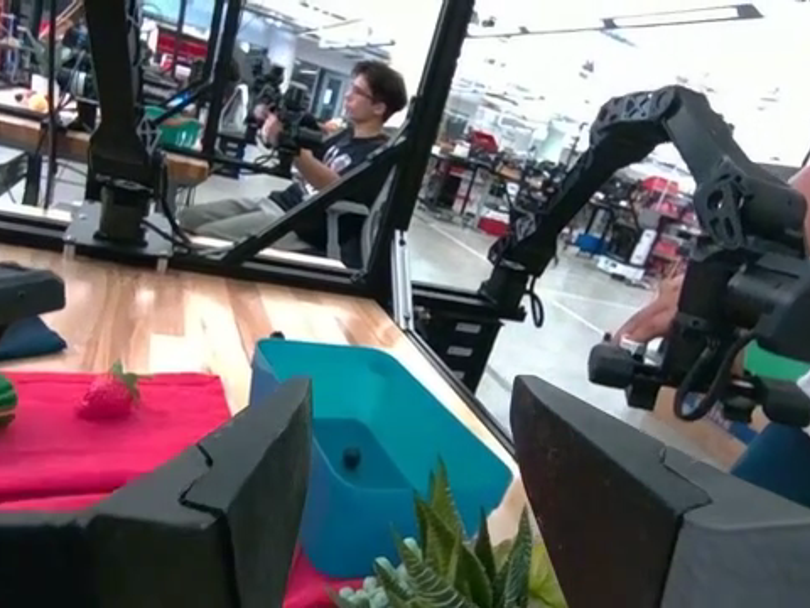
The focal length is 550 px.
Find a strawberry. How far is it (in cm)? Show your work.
Location: (112, 396)
Edge pixels: (97, 419), (127, 374)
Size in the image = √((127 − 97)² + (419 − 374)²) = 54 px
Actual size ≈ 3.7 cm
Distance from the camera = focal length × actual size / size in the image = 550 × 3.7 / 54 = 37.7 cm
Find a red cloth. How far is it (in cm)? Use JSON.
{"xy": [53, 463], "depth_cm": 32.9}
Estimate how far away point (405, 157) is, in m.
0.774
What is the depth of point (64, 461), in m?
0.334
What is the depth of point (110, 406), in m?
0.392
